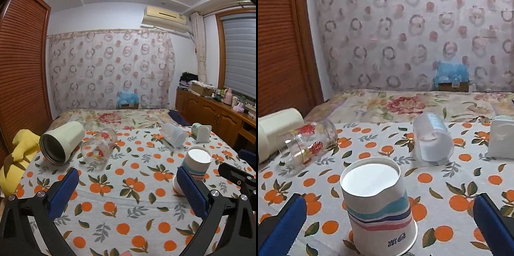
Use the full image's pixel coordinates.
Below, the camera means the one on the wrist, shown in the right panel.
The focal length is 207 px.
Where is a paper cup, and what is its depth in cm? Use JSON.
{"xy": [379, 211], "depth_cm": 15.9}
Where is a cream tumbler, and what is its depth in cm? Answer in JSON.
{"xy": [271, 134], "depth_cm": 36.1}
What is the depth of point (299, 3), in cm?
111.9
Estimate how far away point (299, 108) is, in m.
1.301
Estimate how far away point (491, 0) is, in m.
1.515
